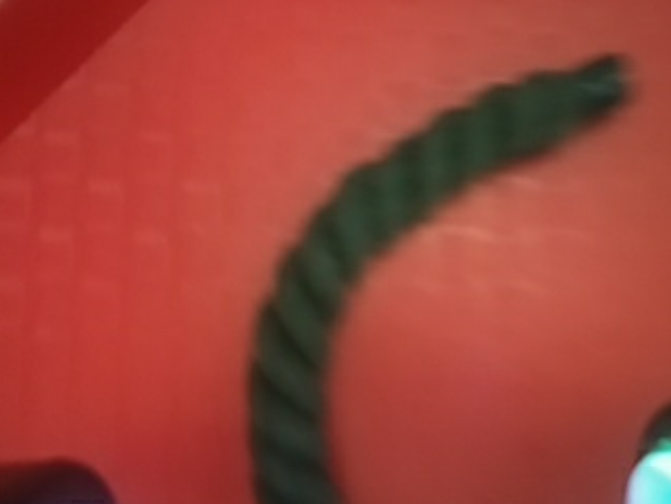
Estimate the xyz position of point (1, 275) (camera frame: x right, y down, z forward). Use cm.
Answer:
(-5.4, 0.4, 11.3)

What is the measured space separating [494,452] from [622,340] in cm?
2.6

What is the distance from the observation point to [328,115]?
109 mm

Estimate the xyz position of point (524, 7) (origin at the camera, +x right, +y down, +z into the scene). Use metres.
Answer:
(0.030, -0.039, 0.107)

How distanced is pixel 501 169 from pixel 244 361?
1.97 inches

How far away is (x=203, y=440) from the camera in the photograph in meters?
0.11

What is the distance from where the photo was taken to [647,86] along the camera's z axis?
0.10 m

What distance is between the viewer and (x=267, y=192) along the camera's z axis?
110 millimetres

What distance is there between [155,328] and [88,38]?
0.157ft

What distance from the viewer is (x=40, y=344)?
0.367 feet

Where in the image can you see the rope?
(311, 375)

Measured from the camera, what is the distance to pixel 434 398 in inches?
4.15

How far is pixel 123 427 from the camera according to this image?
0.11 m

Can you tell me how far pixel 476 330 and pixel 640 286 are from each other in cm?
2.7

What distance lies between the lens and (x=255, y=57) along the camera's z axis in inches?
4.37
